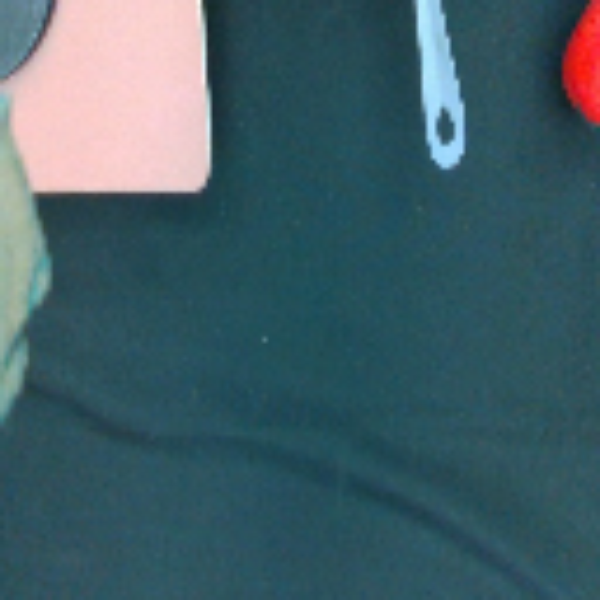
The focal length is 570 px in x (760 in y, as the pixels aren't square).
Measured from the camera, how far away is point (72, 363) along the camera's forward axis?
1.097ft

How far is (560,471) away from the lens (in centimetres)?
37.1

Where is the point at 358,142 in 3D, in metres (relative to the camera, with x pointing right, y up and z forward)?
(0.031, 0.064, 0.302)

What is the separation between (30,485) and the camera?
0.358m

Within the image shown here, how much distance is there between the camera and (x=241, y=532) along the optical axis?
1.233 feet

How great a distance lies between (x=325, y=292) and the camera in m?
0.327

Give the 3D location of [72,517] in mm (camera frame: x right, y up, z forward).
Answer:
(-144, -102, 367)

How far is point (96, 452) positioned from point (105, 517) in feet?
0.123

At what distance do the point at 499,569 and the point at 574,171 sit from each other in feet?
0.677

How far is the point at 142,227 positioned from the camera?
31.2 cm

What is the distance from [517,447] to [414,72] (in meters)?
0.190

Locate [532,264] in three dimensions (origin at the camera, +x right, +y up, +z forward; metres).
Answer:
(0.133, 0.017, 0.328)

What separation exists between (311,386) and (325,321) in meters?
0.034

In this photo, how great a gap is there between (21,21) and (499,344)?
0.285 metres

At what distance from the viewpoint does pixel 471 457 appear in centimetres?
36.5

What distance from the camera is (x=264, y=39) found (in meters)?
0.285

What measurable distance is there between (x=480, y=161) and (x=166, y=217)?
171mm

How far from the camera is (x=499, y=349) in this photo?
343 mm
